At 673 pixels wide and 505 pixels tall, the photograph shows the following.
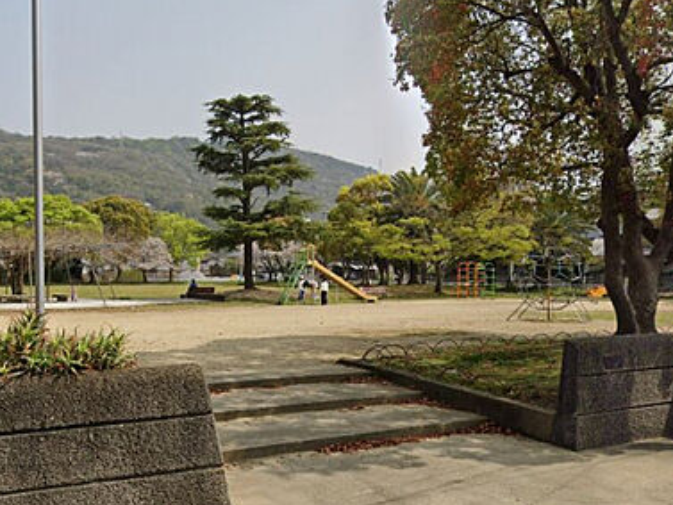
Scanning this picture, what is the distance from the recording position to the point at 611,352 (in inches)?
234

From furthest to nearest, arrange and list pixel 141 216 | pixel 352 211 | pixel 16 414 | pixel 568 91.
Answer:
pixel 141 216 → pixel 352 211 → pixel 568 91 → pixel 16 414

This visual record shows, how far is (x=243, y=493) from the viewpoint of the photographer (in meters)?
4.66

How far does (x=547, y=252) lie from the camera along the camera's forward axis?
38379mm

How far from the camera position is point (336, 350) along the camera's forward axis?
1145 cm

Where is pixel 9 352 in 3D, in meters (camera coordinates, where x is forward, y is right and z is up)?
(4.00, -1.97, -0.60)

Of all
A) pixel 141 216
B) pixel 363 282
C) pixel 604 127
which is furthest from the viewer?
pixel 141 216

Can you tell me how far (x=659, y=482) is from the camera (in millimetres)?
5087

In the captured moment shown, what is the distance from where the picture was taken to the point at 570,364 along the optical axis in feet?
19.1

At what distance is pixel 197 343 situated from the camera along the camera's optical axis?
1260 centimetres

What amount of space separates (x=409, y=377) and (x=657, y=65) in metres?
5.10

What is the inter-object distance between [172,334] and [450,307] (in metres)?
12.6

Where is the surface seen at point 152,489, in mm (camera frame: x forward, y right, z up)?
(4040, -1116, -1440)

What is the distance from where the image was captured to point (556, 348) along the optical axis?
10643 mm

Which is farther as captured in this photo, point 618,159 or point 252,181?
point 252,181

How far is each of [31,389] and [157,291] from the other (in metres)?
38.1

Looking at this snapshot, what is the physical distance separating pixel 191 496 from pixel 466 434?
3.20 meters

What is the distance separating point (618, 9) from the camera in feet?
29.4

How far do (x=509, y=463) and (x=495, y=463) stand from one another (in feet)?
0.38

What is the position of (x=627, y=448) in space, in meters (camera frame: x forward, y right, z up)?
(5.95, 2.56, -1.73)

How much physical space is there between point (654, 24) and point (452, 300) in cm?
2239

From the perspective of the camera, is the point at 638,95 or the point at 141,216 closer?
the point at 638,95

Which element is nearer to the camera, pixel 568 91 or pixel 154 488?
pixel 154 488
